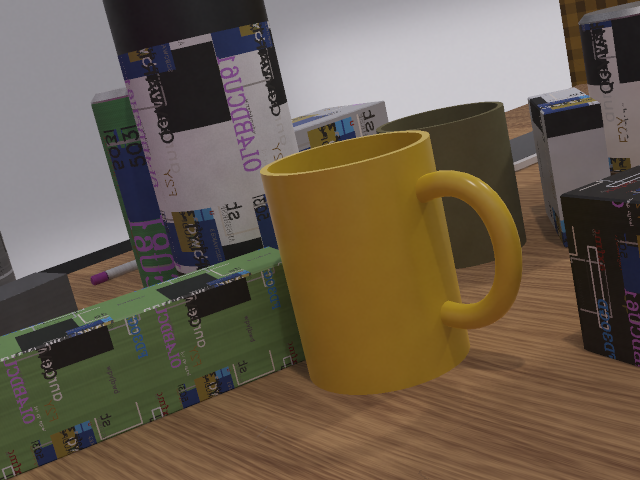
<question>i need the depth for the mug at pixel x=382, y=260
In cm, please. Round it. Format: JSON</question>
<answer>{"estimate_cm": 32}</answer>
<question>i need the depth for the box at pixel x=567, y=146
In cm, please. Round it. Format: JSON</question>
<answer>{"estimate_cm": 45}</answer>
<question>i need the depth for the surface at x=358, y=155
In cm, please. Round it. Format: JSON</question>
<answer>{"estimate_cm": 38}</answer>
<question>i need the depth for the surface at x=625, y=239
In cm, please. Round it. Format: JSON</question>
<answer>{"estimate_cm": 30}</answer>
